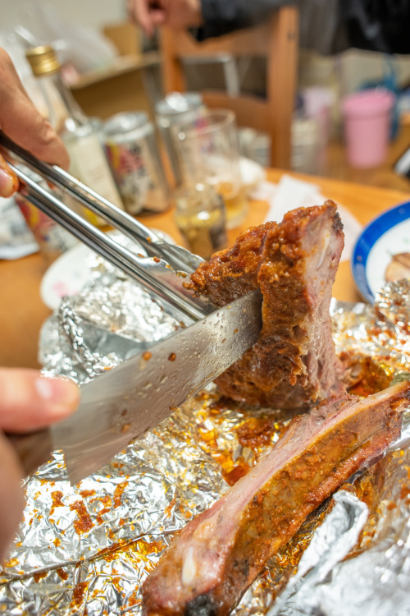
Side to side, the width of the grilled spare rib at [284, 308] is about 96 millimetres.
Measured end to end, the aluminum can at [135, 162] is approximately 118 millimetres.
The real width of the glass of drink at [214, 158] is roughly 69 millimetres.
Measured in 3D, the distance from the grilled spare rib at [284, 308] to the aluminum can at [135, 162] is 337 millimetres.
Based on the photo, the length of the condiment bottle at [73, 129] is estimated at 208 millimetres.
